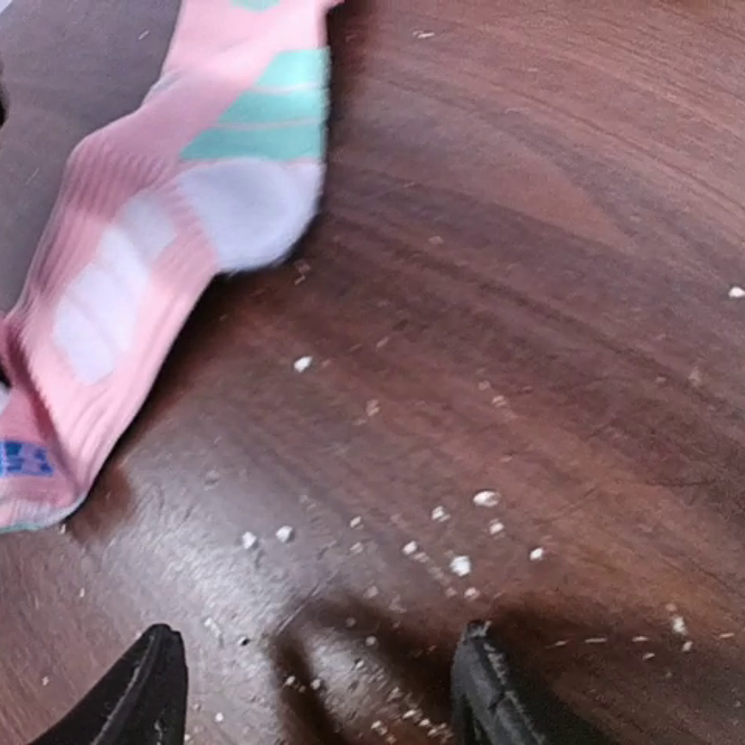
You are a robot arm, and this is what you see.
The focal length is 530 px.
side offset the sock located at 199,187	0.034 m left
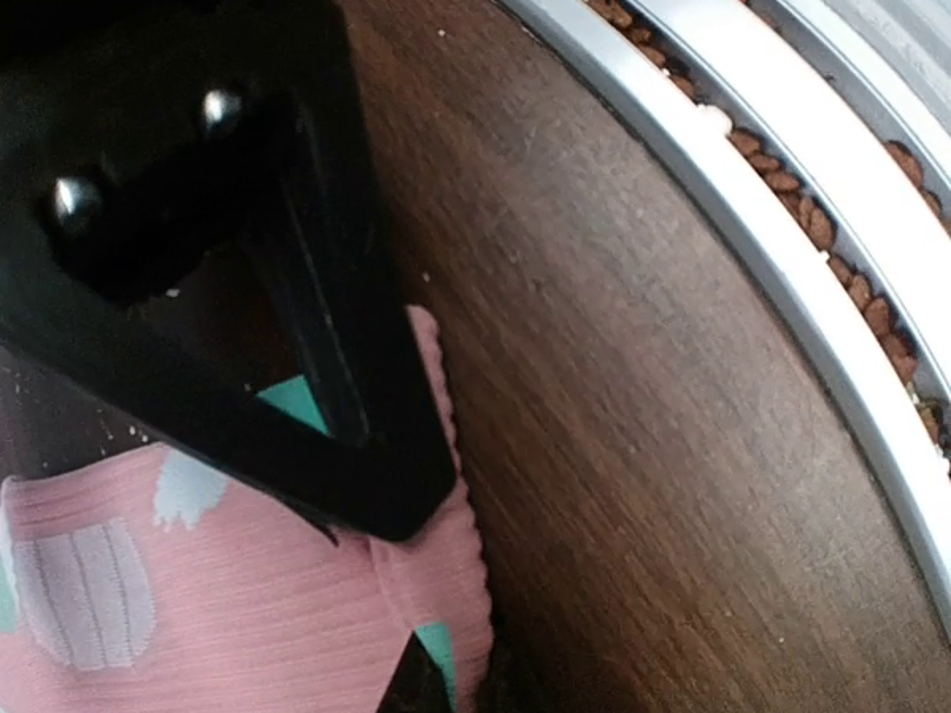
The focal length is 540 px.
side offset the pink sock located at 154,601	0.081 m left
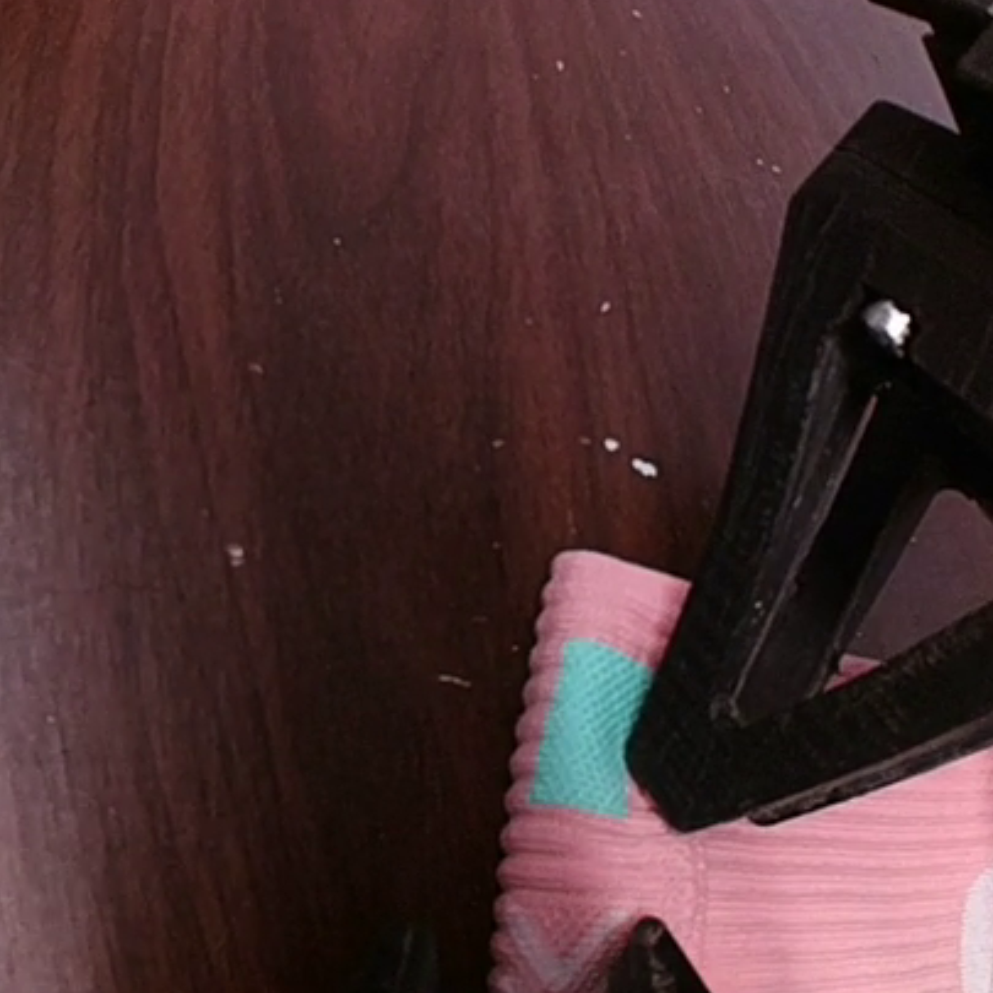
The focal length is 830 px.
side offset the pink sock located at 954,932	0.080 m right
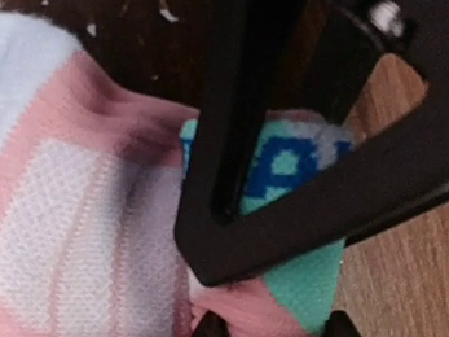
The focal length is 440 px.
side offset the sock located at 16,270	0.050 m left
